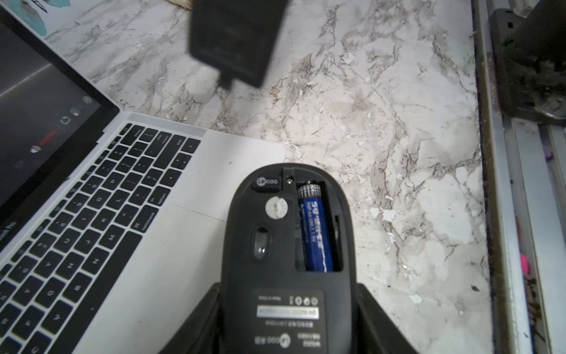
Quick one: depth of the point at (437, 21)?
About 30.9cm
Could you estimate how far the point at (460, 306) is from the camera?
About 13.9cm
does the camera sit more than 20cm from the point at (166, 316)
Yes or no?
No
Is the camera closer to the point at (264, 218) than to the point at (474, 77)? Yes or no?
Yes
